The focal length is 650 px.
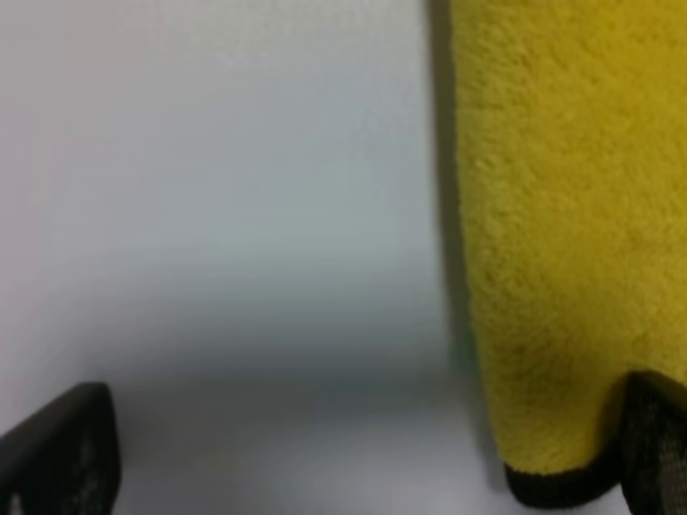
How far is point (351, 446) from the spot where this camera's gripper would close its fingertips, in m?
0.012

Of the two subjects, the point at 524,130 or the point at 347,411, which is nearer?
the point at 524,130

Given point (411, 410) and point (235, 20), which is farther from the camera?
point (411, 410)

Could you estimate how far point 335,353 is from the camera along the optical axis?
12.1cm

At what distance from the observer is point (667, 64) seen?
104 millimetres

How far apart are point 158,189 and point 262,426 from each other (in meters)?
0.049

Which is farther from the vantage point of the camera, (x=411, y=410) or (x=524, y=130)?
(x=411, y=410)

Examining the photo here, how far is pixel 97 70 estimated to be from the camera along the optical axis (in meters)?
0.100

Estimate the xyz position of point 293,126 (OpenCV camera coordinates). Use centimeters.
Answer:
(-0.8, -2.1, 10.4)

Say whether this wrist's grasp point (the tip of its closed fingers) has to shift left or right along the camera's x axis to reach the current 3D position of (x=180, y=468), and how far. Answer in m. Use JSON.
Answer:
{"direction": "left", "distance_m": 0.034}

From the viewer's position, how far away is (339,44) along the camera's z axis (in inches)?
3.96

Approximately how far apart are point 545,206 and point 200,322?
0.062 meters

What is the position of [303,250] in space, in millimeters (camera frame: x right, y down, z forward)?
(-7, -1, 112)

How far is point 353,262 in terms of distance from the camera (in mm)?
114

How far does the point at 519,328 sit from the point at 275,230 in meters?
0.045

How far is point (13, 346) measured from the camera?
11.5 cm

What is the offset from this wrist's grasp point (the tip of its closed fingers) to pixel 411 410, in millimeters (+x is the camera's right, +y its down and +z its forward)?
(10, 0, 7)

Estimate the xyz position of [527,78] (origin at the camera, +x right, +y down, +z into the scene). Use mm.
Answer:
(28, -27, 100)

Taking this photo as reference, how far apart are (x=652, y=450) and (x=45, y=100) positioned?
0.115 m

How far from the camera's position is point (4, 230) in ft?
0.351

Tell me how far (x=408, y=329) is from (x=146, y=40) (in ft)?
0.215

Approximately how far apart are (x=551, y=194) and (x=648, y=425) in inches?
1.76

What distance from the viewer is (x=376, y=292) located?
4.59 inches

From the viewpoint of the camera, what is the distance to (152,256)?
11.2 cm
